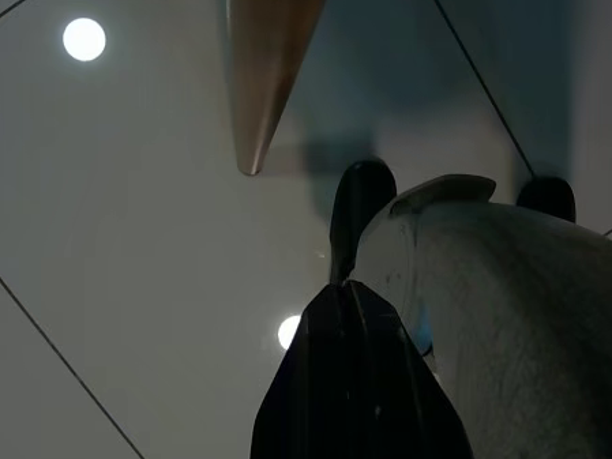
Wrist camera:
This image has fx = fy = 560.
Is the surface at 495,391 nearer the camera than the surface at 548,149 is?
Yes.
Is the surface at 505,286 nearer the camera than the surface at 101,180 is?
Yes.
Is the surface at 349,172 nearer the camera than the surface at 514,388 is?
No.
